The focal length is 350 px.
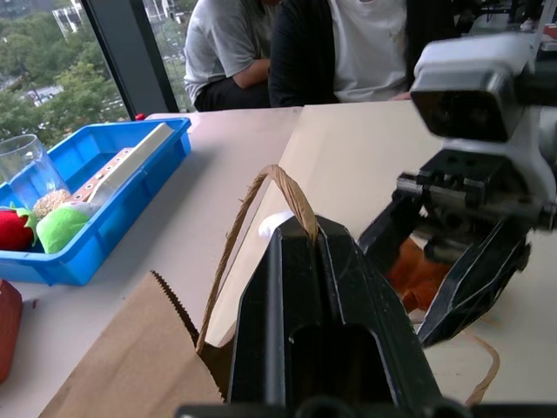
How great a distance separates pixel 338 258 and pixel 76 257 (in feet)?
1.277

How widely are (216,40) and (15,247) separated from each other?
102.1 centimetres

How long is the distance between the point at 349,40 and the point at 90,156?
2.177 feet

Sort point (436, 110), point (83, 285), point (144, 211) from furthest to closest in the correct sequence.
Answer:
1. point (144, 211)
2. point (83, 285)
3. point (436, 110)

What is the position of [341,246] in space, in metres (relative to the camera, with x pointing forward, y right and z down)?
(0.073, 0.014, 0.008)

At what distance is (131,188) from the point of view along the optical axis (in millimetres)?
466

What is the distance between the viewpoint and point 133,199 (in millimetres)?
475

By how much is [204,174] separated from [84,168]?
10.10 inches

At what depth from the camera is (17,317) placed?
366 mm

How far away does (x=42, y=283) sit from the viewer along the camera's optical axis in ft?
1.339

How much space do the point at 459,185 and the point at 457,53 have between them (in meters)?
0.060

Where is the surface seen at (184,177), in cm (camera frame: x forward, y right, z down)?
(56.6, -15.1, -5.6)

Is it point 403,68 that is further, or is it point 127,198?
point 403,68

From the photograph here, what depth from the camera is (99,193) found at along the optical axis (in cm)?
44.9

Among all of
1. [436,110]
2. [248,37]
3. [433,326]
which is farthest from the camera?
[248,37]

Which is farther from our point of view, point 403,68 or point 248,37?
point 248,37

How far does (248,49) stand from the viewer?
1.210 m

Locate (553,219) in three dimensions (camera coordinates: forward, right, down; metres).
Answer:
(0.150, 0.123, 0.004)

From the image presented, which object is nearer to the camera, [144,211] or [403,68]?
[144,211]

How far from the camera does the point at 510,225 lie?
0.157 meters

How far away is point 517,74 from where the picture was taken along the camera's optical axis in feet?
0.455

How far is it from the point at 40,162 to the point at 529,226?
0.536 metres

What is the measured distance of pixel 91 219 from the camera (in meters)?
0.398
